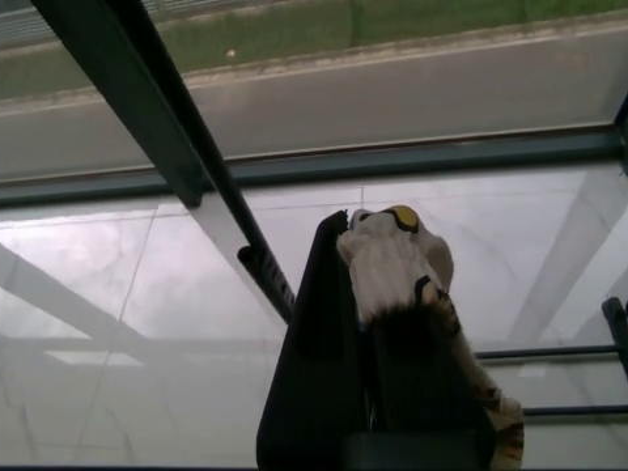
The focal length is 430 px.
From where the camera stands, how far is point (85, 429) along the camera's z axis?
3.928 feet

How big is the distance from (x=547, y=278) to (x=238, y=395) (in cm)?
91.8

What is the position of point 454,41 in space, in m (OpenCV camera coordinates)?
(0.393, -0.543, 1.194)

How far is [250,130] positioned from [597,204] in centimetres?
112.6

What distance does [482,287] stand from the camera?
3.967 ft

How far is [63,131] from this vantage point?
5.210 feet

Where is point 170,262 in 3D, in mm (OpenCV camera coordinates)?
(-492, 94, 1468)

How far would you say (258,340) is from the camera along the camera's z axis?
1264 millimetres

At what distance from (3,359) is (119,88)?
3.145 ft

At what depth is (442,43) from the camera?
120.3cm

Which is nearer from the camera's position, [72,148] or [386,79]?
[386,79]

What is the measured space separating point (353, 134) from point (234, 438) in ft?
3.36

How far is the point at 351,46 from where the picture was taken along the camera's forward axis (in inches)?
48.70

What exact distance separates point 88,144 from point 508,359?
63.72 inches

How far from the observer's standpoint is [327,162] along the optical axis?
151.2 cm

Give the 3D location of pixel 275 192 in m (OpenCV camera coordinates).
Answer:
(-0.137, -0.150, 1.530)

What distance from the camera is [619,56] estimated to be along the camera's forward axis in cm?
119.4

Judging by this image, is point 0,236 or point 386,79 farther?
point 0,236

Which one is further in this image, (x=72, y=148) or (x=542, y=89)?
(x=72, y=148)

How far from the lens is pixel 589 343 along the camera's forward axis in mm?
1058

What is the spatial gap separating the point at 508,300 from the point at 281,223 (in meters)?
0.74
